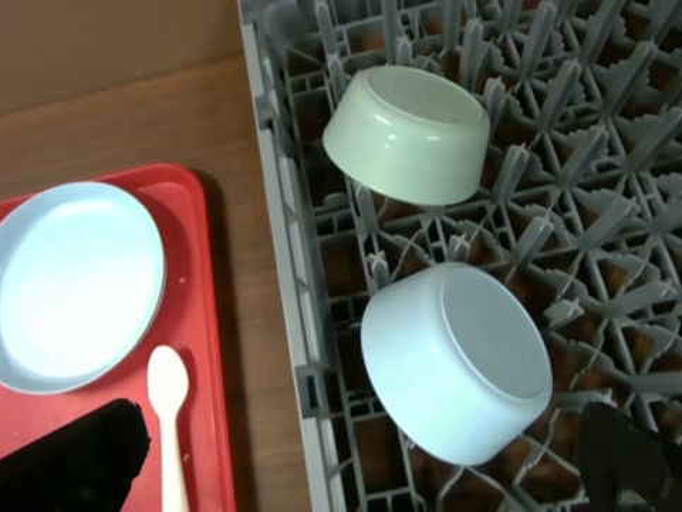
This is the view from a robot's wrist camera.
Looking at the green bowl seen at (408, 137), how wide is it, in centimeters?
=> I'd say 10.3 centimeters.
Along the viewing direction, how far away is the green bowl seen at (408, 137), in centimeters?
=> Its depth is about 28.0 centimeters.
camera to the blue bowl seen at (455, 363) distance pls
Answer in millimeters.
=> The blue bowl seen at (455, 363) sits about 226 millimeters away.
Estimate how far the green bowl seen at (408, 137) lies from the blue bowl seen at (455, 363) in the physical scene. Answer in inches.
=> Around 5.4 inches, point to point.
